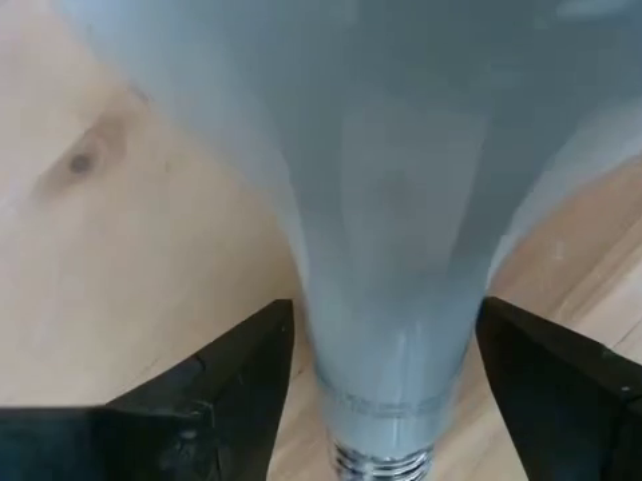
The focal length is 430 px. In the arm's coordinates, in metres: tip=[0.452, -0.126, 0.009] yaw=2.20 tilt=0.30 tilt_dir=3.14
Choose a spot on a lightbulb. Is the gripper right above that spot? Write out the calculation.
Lightbulb: pixel (416, 118)
Going straight down, the gripper lands at: (384, 320)
Offset right in the image ≈ -0.001 m
Offset up in the image ≈ 0.045 m
Image right, in the arm's axes = (cos(yaw), sin(yaw)) = (cos(2.20), sin(2.20)) = (-0.589, 0.808)
Image up, in the arm's axes = (-sin(yaw), cos(yaw)) = (-0.808, -0.589)
Move = offset right · image right + offset up · image up = -0.001 · (-0.589, 0.808) + 0.045 · (-0.808, -0.589) = (-0.036, -0.027) m
New position = tip + move = (0.452, -0.126) + (-0.036, -0.027) = (0.416, -0.153) m
Length of the move = √((-0.036)² + (-0.027)²) = 0.045 m
Lined up (within 0.02 m)? 0.045 ≥ 0.02, so no
